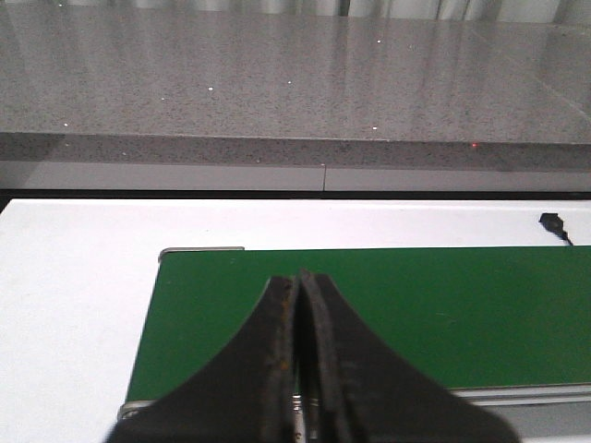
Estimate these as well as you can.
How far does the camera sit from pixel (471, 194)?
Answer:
around 64.5 cm
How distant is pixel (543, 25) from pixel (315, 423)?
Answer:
around 125.4 cm
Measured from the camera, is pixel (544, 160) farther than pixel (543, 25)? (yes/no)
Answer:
no
